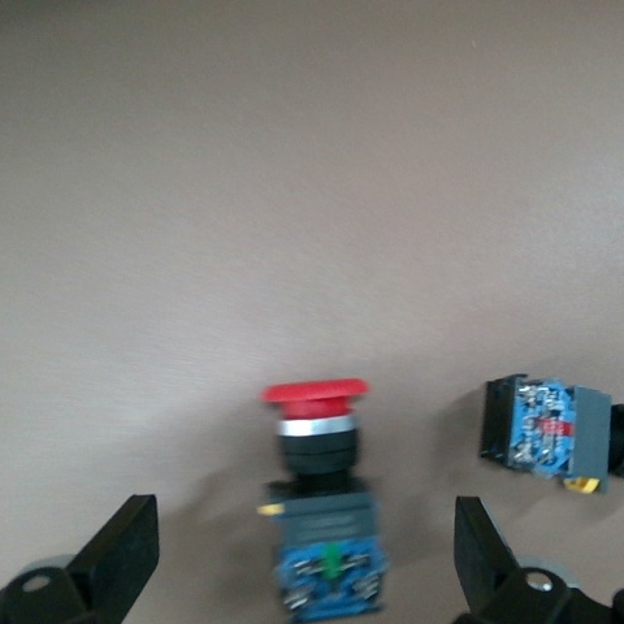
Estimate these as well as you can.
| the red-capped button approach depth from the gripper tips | 2.2cm |
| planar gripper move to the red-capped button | right 0.0cm and up 3.1cm |
